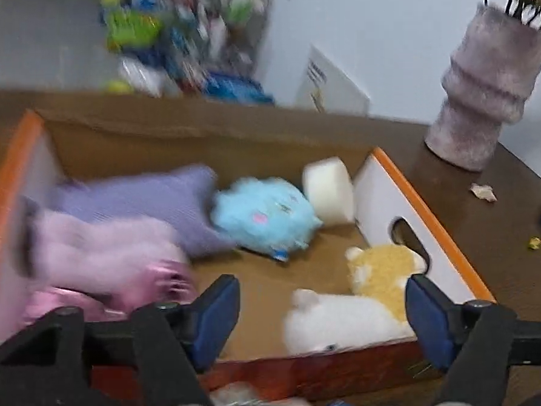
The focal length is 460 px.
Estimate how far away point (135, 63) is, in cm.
220.2
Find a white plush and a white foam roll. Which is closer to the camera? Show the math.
White plush: at (345, 323), depth ≈ 27.1 cm
White foam roll: at (329, 187), depth ≈ 40.7 cm
Comparison: 27.1 < 40.7
Closer: white plush
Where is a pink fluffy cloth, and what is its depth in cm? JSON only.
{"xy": [102, 253], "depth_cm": 26.3}
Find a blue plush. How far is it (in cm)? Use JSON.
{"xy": [262, 216], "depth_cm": 36.5}
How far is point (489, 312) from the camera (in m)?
0.10
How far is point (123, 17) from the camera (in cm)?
239.5
